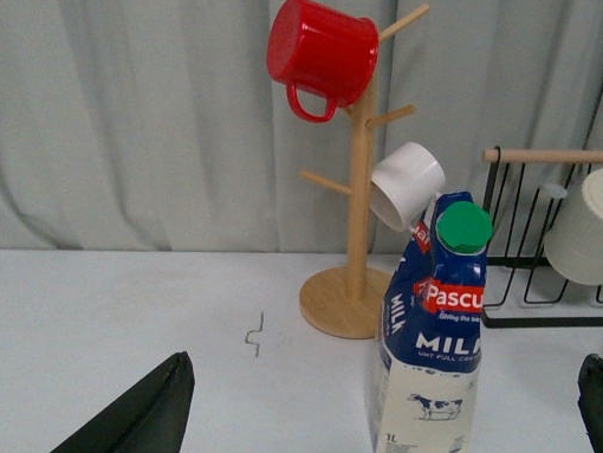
I need to know whether the milk seen at column 430, row 334 is less than 8 cm from the hand's fingertips.
[1] No
[2] Yes
1
